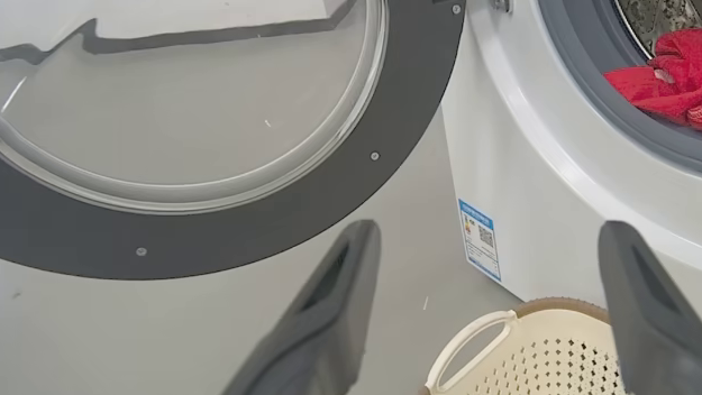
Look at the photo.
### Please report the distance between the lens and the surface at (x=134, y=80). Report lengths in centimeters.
About 39.9 cm.

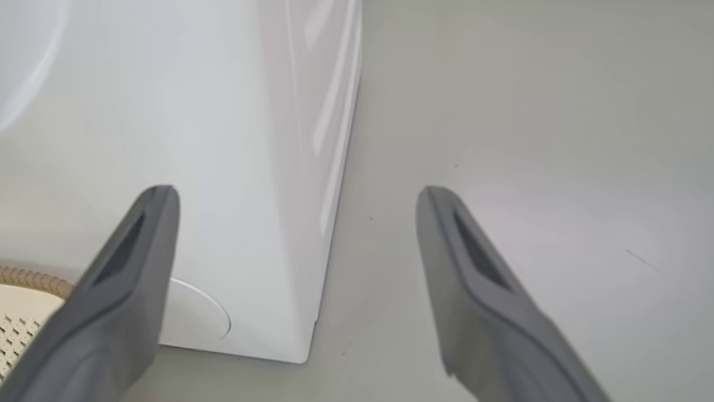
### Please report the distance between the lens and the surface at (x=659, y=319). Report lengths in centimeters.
About 51.1 cm.

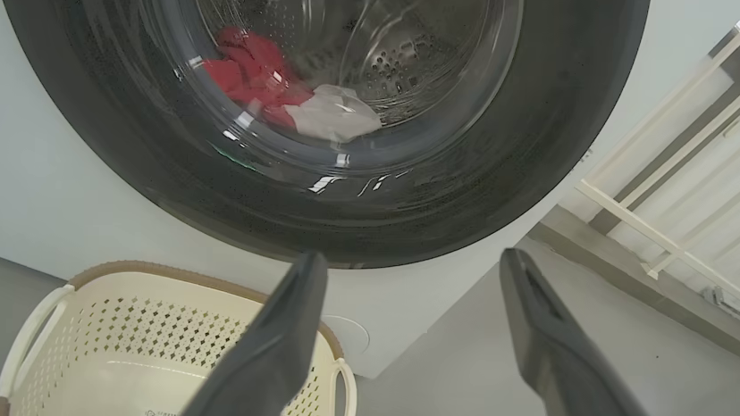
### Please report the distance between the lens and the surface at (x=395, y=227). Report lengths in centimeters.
About 42.2 cm.

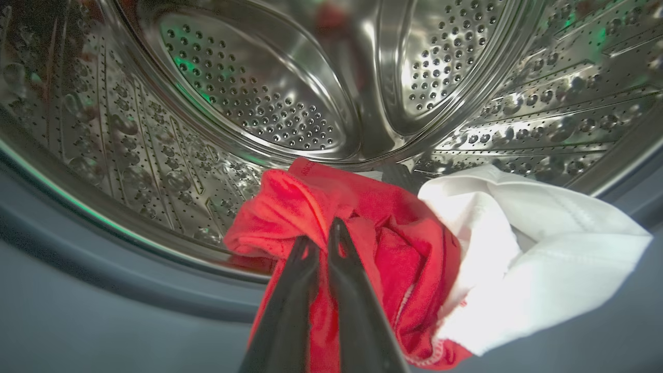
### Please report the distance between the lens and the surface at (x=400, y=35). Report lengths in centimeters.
About 30.4 cm.

